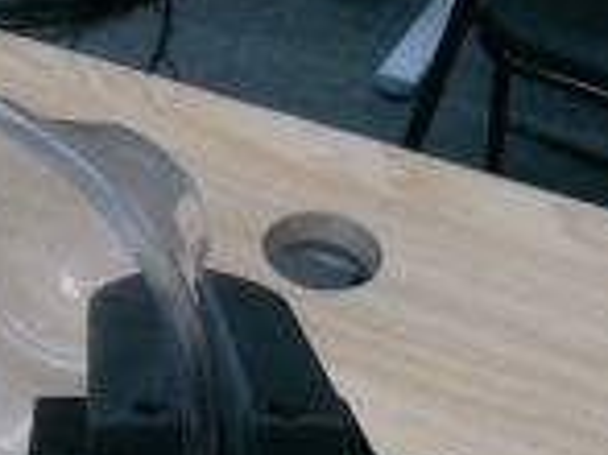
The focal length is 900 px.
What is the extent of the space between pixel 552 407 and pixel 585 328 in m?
0.045

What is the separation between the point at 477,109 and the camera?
1.611m

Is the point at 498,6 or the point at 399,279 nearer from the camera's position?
the point at 399,279

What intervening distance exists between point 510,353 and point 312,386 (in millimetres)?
289

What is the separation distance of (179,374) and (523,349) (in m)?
0.295

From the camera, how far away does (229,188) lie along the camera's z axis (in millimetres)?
417

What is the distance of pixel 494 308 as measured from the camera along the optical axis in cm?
38.0

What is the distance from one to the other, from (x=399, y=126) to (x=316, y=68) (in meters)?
0.210

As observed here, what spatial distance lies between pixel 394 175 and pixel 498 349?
0.107 m

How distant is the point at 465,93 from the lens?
1.645 meters

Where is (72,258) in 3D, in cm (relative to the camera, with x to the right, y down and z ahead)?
(-4.1, 0.5, 15.7)

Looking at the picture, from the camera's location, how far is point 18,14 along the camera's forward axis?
5.535 feet

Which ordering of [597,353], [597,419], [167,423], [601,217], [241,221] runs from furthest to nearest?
[601,217], [241,221], [597,353], [597,419], [167,423]

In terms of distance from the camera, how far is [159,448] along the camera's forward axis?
0.077 metres

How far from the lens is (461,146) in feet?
5.005

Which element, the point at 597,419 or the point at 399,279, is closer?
the point at 597,419

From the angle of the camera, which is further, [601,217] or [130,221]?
[601,217]

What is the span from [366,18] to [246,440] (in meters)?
1.811

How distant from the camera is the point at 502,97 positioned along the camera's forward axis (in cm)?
128.0

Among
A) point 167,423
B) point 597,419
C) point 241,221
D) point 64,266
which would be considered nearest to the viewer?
point 167,423

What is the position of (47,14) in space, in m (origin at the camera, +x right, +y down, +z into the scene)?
(-0.492, -0.413, 1.712)

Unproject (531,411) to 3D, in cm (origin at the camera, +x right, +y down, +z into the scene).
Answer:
(7.8, 6.6, 34.2)

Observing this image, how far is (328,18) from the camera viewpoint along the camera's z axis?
182.5 centimetres
